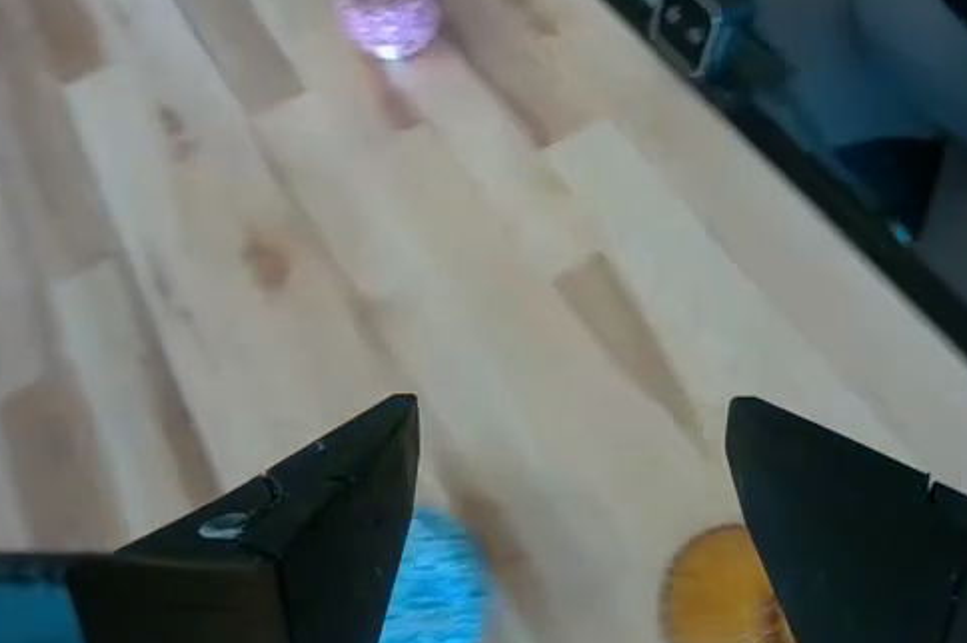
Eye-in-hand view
required lateral move for the blue holder at (424,590): left
finger alignment to the amber holder at (724,600) (inches; count right and up as positive): [+3.1, -6.1]
the blue holder at (424,590) distance along gripper axis (inches): 4.3
gripper advance to level with the amber holder at (724,600) (inches): 5.1
the blue holder at (424,590) vertical offset from gripper line, end-effector frame (inches; positive means up): -5.1
